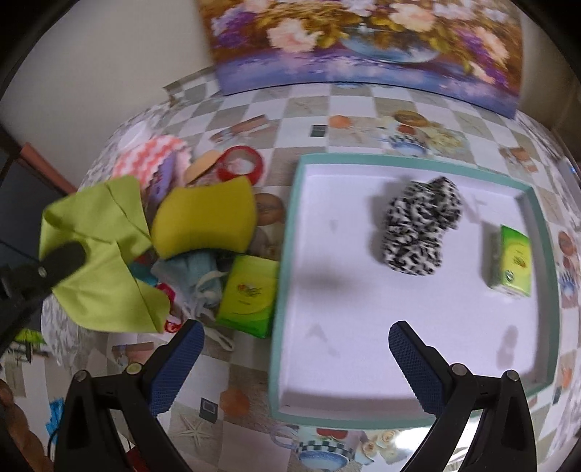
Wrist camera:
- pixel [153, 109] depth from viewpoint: 0.427m
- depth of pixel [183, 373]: 0.077m
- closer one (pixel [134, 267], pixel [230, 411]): pixel [230, 411]
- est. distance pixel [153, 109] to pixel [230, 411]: 0.693m
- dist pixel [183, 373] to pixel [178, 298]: 0.149m
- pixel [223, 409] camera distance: 0.167m
